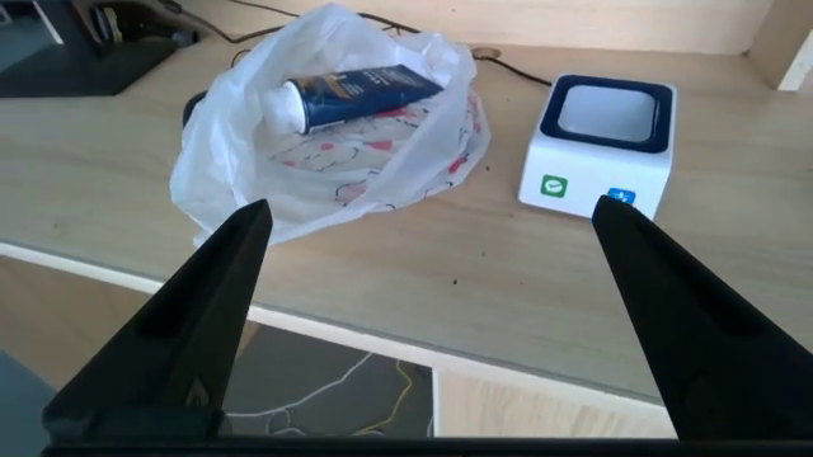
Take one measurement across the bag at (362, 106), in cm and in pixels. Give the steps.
Actual span: about 32.1 cm
Endpoints: (179, 160), (475, 73)
Span in the image = sqrt((475 - 179)^2 + (160 - 73)^2) = 309 px
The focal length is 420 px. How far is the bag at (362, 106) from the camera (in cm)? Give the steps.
Distance from the camera = focal length * actual span / span in the image = 420 * 32.1 / 309 = 43.6 cm
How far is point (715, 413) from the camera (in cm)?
7.6
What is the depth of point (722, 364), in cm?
7.5
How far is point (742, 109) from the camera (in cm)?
45.4
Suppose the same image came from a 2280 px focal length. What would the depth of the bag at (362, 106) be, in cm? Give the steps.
Distance from the camera = focal length * actual span / span in the image = 2280 * 32.1 / 309 = 236.9 cm
